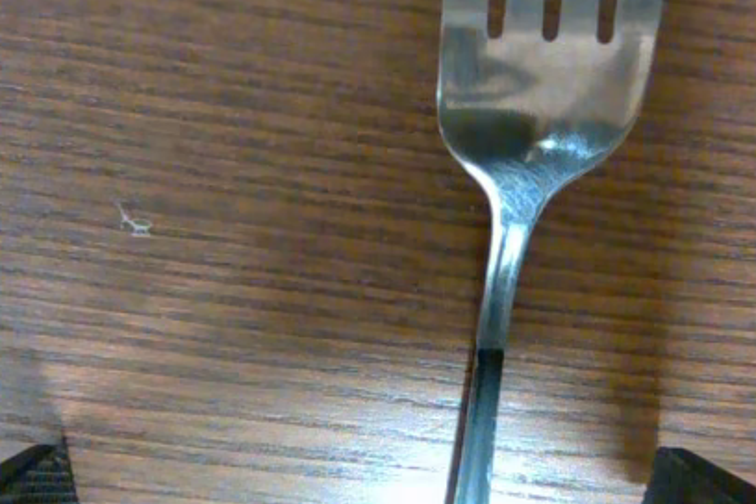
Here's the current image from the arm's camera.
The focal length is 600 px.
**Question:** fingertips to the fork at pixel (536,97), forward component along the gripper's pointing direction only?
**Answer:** 9 millimeters

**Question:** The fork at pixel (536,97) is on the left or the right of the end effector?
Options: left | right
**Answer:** right

